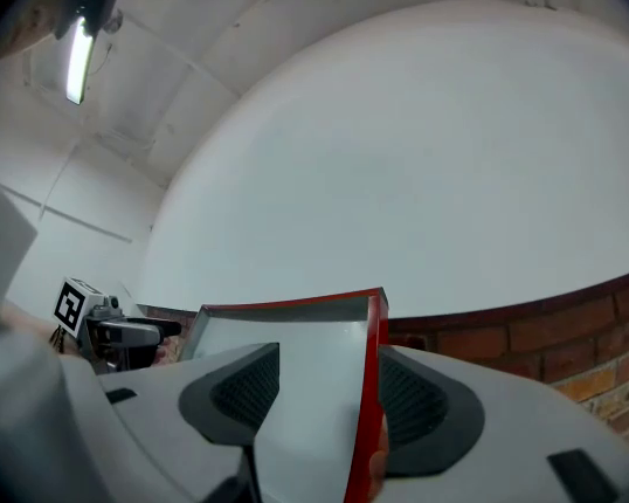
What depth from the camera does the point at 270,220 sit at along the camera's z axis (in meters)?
0.318

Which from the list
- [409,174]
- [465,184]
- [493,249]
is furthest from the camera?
[409,174]

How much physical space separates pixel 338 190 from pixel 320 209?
1.53 inches

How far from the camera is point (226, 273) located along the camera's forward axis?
357 mm

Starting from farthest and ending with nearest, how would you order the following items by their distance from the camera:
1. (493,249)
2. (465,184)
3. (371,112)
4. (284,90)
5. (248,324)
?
(284,90)
(371,112)
(248,324)
(465,184)
(493,249)

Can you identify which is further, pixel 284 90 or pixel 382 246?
pixel 284 90

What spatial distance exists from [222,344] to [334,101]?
53.7 centimetres

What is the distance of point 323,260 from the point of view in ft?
0.741

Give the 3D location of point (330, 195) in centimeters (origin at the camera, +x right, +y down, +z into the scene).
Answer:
(2.3, -8.2, 25.3)

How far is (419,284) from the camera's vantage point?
152 mm

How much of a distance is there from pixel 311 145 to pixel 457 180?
0.905ft

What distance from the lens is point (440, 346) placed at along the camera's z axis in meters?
0.211

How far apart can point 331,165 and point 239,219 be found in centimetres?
24.4

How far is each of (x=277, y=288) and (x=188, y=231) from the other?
54.4cm

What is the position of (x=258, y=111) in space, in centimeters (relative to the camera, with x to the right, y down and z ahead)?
(-25.4, -60.5, 64.3)

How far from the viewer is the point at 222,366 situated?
0.069 metres

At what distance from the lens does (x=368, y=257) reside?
19.1 centimetres

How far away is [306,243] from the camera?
25.0 centimetres

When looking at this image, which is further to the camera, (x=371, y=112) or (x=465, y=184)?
(x=371, y=112)

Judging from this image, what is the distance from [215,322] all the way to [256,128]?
64.7cm

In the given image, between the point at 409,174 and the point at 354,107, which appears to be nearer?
the point at 409,174

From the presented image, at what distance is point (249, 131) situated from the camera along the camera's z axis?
1.956 ft

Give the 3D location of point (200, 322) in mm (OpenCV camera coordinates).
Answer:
(-222, 135, 302)
